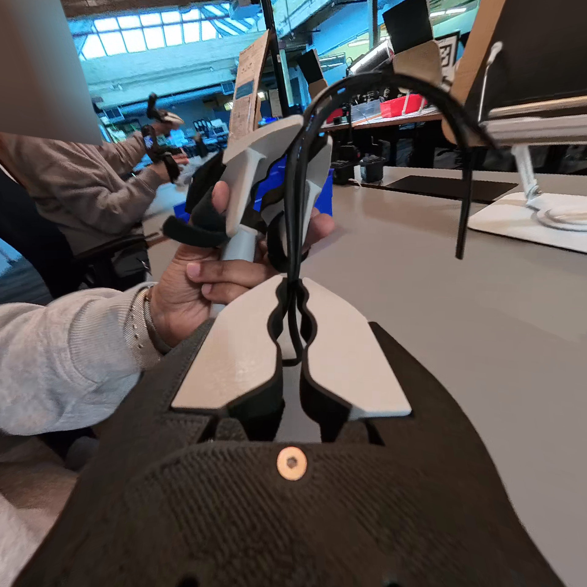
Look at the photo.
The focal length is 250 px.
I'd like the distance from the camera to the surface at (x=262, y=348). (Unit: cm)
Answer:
Its depth is about 8.3 cm.
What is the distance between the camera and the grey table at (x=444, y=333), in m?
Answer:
Close to 0.249 m.
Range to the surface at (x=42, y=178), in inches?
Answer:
The camera is 28.8 in from the surface at (x=42, y=178).
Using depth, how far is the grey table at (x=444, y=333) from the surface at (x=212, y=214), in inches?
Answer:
That's roughly 9.5 in.
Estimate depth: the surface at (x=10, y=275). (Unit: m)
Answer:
Looks like 3.296 m.
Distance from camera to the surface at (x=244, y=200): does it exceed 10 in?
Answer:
No
